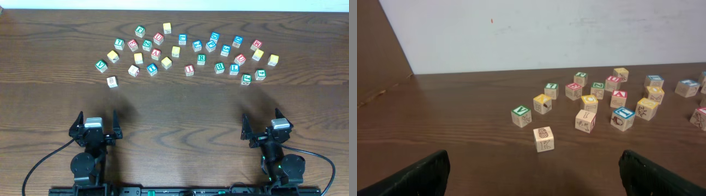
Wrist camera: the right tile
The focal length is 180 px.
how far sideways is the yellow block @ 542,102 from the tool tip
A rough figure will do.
right: 2 centimeters

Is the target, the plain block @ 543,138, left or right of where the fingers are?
right

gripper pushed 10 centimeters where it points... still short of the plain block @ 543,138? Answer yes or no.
yes

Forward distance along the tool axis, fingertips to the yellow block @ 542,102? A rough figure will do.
27 centimeters

